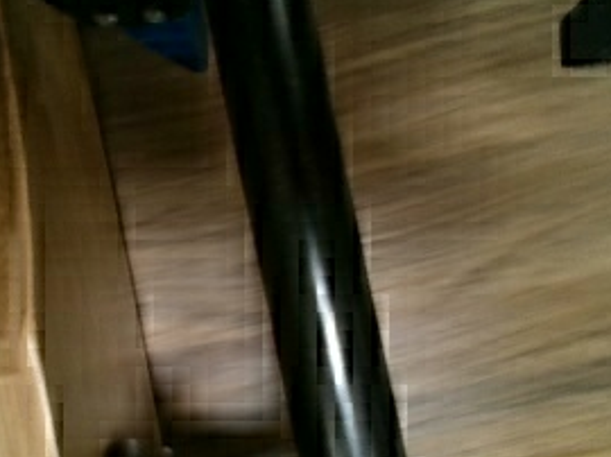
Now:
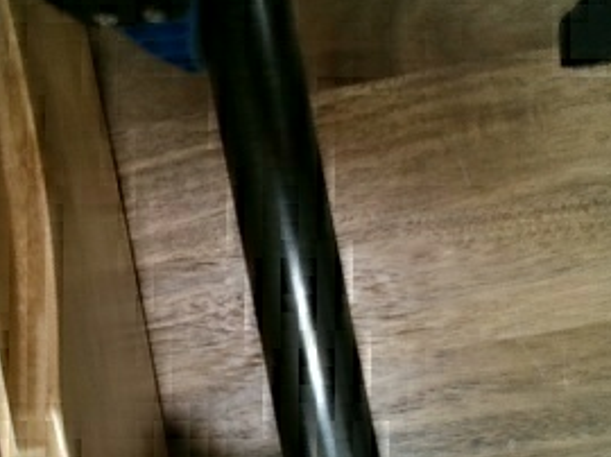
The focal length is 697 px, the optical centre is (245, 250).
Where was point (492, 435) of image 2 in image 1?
out of view
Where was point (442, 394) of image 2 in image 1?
out of view
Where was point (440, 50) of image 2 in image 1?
out of view
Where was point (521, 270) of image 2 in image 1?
out of view
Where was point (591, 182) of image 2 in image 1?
out of view
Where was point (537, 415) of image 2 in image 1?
out of view
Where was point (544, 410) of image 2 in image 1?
out of view
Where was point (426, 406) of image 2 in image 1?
out of view
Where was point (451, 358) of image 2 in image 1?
out of view
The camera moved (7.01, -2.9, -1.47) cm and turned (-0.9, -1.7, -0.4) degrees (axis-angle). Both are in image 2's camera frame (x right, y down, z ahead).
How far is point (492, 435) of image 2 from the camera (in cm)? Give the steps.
In image 1: out of view, so can't triangulate
Estimated depth: about 21.7 cm
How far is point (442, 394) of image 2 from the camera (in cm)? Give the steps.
In image 1: out of view, so can't triangulate
Estimated depth: about 21.7 cm
